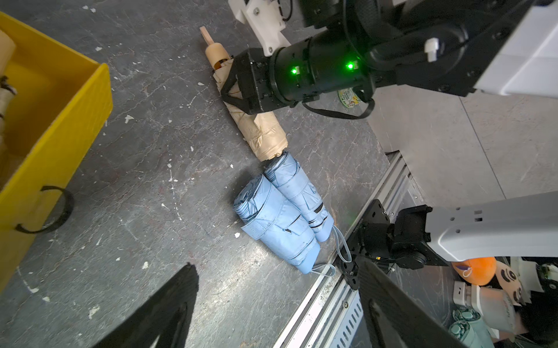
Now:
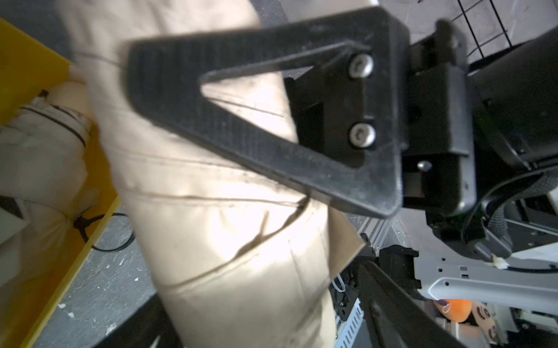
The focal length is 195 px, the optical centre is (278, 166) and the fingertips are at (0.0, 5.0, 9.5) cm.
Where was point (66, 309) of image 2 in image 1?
[40, 293]
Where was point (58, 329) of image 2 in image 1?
[33, 314]
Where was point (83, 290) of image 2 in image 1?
[57, 273]
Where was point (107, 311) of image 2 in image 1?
[87, 293]
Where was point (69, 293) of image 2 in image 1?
[41, 276]
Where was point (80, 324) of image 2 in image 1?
[58, 308]
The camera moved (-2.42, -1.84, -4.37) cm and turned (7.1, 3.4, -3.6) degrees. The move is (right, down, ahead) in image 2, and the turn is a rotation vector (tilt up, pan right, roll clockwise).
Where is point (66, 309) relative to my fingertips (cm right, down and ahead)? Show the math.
Same point in image 1: (40, 293)
Lens distortion: small
Corrected for the turn = (40, 293) rotated by (-7.1, -3.4, 3.6) degrees = (-27, 325)
Parallax in x = -27 - 66 = -93 px
Pixels from centre = -27 - 278 = -305 px
Depth = (focal length * move right - pixels from centre * move ahead) / parallax = (195 * (-2.42) - (-305) * (-4.37)) / (-93) = (-471.9 - 1332.85) / (-93) = -1804.75 / (-93) = 19.4 cm
Right of the camera ~ -21.1 cm
Down from the camera ~ 13.3 cm
From the fingertips = (right, down, depth) - fingertips = (-21.1, 13.3, 19.4) - (0.0, 5.0, 9.5) = (-21.1, 8.3, 9.9) cm
If I closed now, would that point be between the fingertips? no
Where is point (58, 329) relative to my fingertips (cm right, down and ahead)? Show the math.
Same point in image 1: (33, 314)
Lens distortion: small
Corrected for the turn = (33, 314) rotated by (-7.1, -3.4, 3.6) degrees = (-43, 352)
Parallax in x = -43 - 58 = -101 px
Pixels from centre = -43 - 278 = -321 px
Depth = (focal length * move right - pixels from centre * move ahead) / parallax = (195 * (-2.42) - (-321) * (-4.37)) / (-101) = (-471.9 - 1402.77) / (-101) = -1874.67 / (-101) = 18.6 cm
Right of the camera ~ -20.9 cm
Down from the camera ~ 14.6 cm
From the fingertips = (right, down, depth) - fingertips = (-20.9, 14.6, 18.6) - (0.0, 5.0, 9.5) = (-20.9, 9.6, 9.1) cm
If I closed now, would that point be between the fingertips? no
